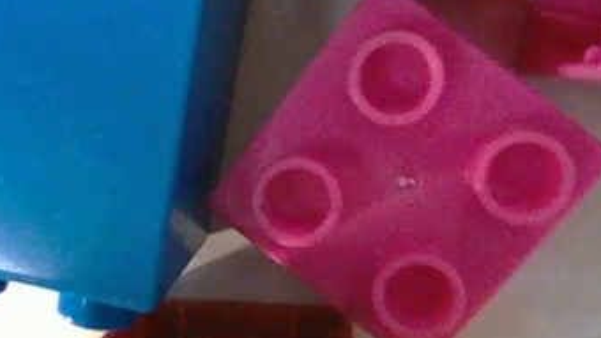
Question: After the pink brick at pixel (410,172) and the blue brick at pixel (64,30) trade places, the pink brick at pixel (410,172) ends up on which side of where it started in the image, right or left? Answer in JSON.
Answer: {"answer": "left"}

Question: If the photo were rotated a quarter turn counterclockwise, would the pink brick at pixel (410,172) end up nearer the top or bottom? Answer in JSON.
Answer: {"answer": "top"}

